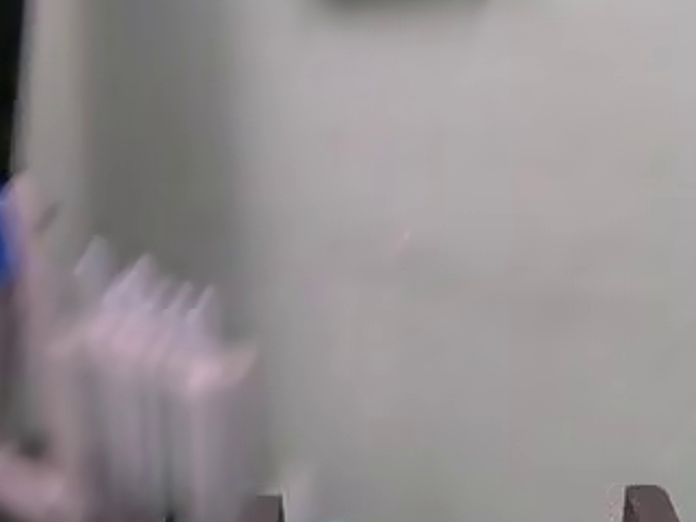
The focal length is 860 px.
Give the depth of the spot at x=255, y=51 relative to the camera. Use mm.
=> 1147
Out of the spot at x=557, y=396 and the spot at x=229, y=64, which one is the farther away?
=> spot at x=229, y=64
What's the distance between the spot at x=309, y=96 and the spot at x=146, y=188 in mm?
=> 498
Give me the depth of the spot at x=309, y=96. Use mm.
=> 1082
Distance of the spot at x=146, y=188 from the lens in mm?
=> 1476
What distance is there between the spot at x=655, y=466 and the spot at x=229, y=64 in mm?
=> 769
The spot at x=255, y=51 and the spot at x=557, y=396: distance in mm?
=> 605
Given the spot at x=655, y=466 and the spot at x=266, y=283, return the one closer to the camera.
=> spot at x=655, y=466
